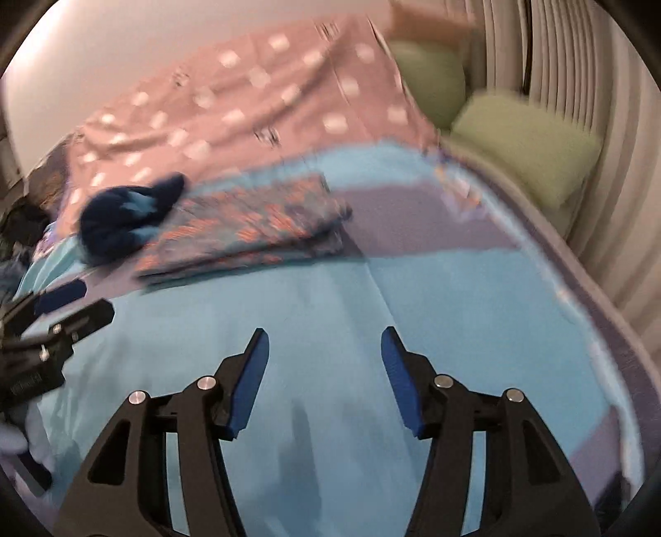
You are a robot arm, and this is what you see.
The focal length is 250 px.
(1) Less than 300 mm between the lens and point (269, 83)?
A: No B: Yes
Solution: A
(2) Checking: how far is point (379, 340) from my camera right now?
A: 345 mm B: 158 mm C: 73 mm
Solution: B
(3) In terms of distance to the camera, which is greater: point (404, 465) or point (524, 316)?
A: point (524, 316) B: point (404, 465)
Solution: A
